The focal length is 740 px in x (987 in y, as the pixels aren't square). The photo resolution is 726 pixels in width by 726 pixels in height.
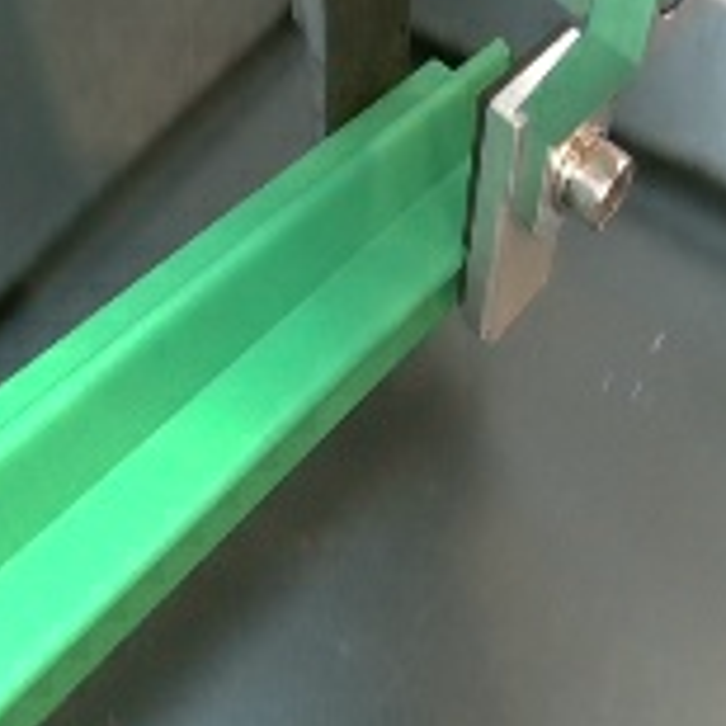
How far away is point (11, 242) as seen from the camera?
0.17 m

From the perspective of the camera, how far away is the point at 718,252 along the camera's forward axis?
7.62 inches

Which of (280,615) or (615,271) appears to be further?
(615,271)

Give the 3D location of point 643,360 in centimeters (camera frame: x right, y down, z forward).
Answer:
(6.7, 0.0, 17.5)

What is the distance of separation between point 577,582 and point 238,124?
0.439ft

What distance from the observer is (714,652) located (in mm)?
140

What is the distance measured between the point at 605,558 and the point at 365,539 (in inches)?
1.93

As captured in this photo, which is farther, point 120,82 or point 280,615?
point 120,82

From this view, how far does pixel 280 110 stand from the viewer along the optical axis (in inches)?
8.57

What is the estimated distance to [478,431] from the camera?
16.4cm

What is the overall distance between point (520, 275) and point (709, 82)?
89 mm

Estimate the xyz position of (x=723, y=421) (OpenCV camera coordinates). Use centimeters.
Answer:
(8.3, 1.0, 16.7)

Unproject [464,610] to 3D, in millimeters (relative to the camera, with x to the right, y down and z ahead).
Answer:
(20, 36, 143)

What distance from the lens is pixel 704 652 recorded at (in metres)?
0.14

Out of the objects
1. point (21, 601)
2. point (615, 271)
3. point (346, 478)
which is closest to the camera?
point (21, 601)

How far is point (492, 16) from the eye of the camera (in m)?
0.21

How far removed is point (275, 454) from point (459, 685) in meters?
0.05

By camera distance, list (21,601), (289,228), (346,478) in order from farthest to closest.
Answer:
1. (346,478)
2. (289,228)
3. (21,601)

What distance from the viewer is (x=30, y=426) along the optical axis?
0.357ft

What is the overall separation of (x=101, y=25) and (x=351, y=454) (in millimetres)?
107

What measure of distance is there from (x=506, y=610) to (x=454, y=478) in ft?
0.08

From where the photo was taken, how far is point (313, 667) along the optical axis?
0.14 metres

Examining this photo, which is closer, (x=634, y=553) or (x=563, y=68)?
(x=563, y=68)
